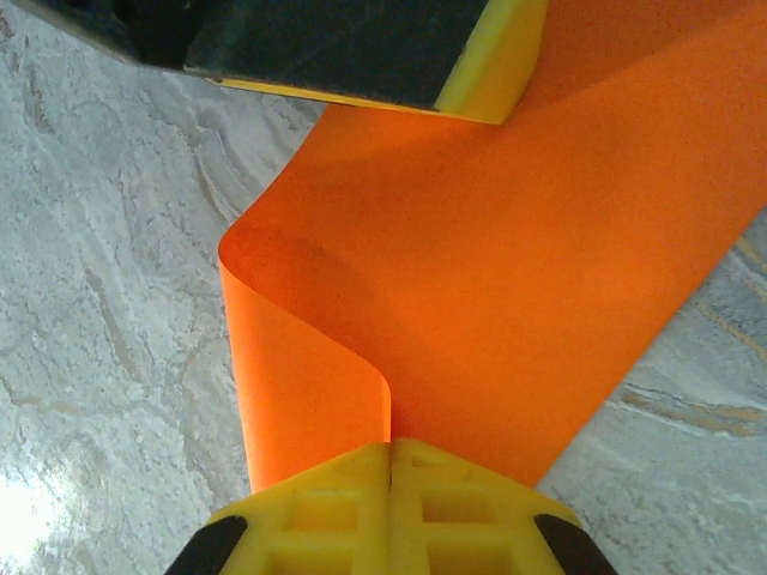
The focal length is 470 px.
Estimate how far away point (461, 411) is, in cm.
10.5
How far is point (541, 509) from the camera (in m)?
0.065
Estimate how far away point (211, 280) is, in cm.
14.0
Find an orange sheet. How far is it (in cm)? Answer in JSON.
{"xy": [485, 272], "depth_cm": 10.5}
